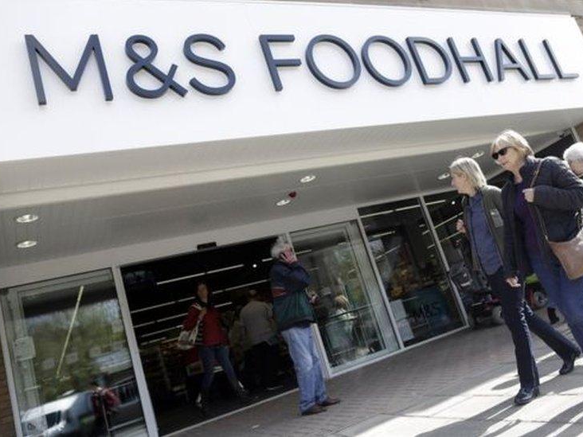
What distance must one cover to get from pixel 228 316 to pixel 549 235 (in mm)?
8644

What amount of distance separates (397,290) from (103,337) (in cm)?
466

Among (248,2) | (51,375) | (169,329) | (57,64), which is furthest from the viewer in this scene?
(169,329)

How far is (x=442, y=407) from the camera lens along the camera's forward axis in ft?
13.2

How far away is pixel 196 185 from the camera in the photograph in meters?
5.65

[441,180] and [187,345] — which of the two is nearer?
[187,345]

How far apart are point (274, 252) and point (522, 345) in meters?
2.56

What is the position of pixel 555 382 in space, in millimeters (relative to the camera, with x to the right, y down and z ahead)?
(1831, 1138, 3709)

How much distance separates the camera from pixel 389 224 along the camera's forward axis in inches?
369

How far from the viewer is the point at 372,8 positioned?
21.5 ft

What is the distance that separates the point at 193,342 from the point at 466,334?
13.7ft

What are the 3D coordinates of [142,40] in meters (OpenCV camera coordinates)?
(-1.34, -1.61, 4.99)

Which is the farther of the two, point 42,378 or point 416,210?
point 416,210

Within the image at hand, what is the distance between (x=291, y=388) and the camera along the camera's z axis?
310 inches

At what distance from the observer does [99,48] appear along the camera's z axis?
475 cm

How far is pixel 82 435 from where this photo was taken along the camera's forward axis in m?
6.70

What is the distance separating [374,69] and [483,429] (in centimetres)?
413

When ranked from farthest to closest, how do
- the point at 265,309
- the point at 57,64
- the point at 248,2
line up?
the point at 265,309 → the point at 248,2 → the point at 57,64

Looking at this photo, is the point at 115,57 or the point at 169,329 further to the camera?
the point at 169,329

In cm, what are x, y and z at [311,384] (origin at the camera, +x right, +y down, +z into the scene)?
(20, 159, 522)

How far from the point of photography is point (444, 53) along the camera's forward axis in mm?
6666

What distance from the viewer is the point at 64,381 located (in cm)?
682

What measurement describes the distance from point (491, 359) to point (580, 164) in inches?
84.1
